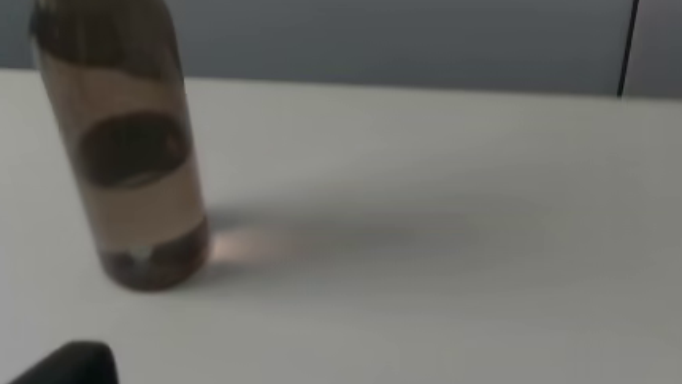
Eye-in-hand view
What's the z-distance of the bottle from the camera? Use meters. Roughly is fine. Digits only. 0.45
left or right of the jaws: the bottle left
